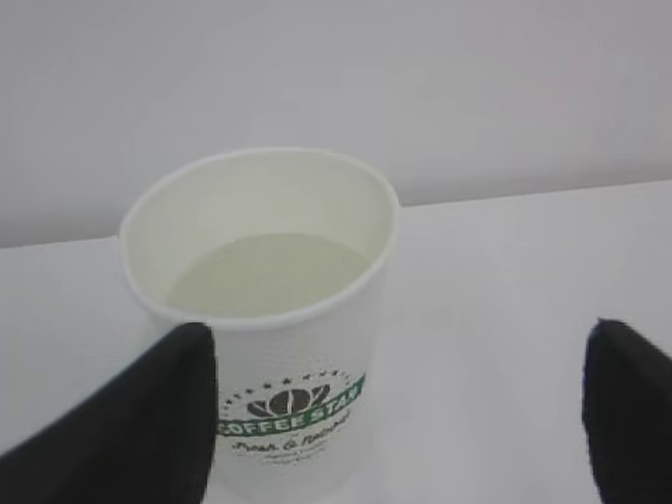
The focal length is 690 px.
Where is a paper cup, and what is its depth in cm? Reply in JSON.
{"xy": [292, 368], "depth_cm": 20.4}
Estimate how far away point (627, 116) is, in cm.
44.1
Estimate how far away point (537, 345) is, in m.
0.336
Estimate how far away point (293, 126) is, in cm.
39.8
